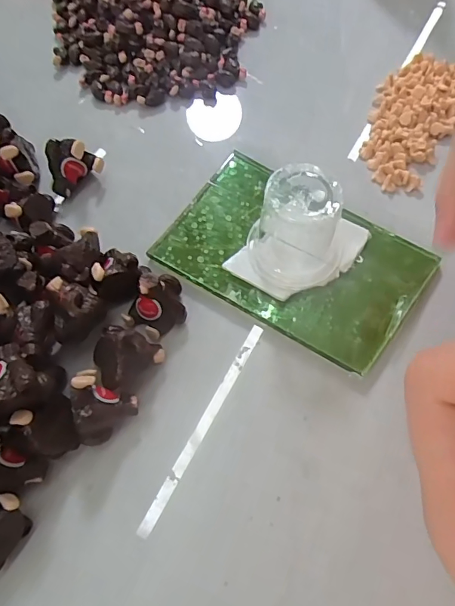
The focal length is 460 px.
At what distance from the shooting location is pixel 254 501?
15.7 centimetres

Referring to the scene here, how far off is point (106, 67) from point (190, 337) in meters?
0.16

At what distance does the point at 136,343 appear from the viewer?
163 mm

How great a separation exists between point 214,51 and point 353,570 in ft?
0.82

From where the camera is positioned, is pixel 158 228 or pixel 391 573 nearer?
pixel 391 573

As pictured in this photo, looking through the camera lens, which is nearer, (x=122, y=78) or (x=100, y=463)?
(x=100, y=463)

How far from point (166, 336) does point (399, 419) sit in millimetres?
93

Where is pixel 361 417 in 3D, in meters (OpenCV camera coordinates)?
(0.049, 0.042, 0.169)

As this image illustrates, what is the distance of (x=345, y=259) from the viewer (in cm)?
19.1

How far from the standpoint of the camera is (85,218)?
211 millimetres

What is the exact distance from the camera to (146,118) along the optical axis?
0.23 m

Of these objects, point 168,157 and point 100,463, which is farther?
point 168,157

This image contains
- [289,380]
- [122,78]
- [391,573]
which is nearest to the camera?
[391,573]

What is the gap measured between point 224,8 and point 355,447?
24.0 centimetres

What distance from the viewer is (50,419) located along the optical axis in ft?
0.50

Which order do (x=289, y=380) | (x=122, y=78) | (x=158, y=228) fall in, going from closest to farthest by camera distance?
1. (x=289, y=380)
2. (x=158, y=228)
3. (x=122, y=78)

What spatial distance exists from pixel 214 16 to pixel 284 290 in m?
0.17

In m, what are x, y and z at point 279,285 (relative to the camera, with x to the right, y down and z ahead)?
(0.021, -0.007, 0.185)

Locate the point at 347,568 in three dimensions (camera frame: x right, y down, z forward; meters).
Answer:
(0.039, 0.086, 0.149)

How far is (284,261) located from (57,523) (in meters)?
0.13

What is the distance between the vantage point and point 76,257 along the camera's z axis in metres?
0.18

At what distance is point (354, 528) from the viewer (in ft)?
0.50

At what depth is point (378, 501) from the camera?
0.16m
